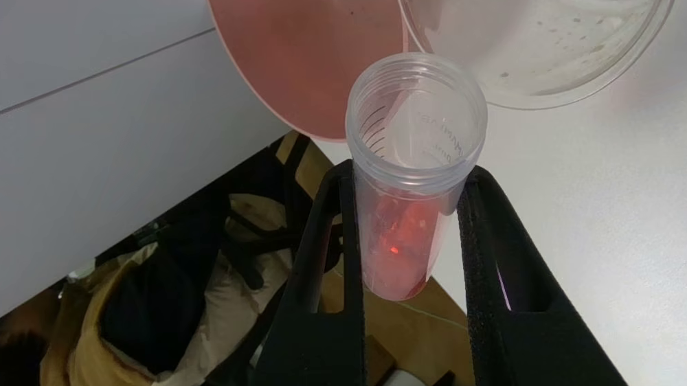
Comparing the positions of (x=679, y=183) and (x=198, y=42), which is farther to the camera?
(x=198, y=42)

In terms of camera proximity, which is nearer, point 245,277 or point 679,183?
point 679,183

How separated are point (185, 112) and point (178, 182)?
18.4 cm

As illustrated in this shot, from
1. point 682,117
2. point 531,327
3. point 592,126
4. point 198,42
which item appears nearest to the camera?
point 531,327

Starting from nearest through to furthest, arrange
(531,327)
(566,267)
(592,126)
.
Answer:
(531,327) < (592,126) < (566,267)

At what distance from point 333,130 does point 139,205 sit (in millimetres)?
487

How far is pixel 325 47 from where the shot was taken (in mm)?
297

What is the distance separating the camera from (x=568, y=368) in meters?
0.07

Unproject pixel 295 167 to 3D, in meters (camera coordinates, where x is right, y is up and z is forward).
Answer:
(-0.126, 0.067, 1.185)

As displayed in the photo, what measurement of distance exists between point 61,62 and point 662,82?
39.9 cm

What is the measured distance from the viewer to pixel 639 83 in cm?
20.5

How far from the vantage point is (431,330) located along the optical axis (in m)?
2.10

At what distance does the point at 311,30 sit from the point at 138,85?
0.740 feet

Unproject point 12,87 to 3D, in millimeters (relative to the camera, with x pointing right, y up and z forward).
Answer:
(-241, 77, 336)

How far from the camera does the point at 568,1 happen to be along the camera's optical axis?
20.8 cm

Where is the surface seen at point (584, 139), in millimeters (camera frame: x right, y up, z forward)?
(135, 30, 239)

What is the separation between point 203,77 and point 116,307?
0.56 m

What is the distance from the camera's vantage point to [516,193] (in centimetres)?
29.2

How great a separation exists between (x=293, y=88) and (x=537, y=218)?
183 mm

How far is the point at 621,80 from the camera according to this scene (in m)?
0.21

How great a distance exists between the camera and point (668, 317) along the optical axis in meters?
0.26

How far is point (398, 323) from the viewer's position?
7.439 ft

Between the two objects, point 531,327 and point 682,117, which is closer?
point 531,327
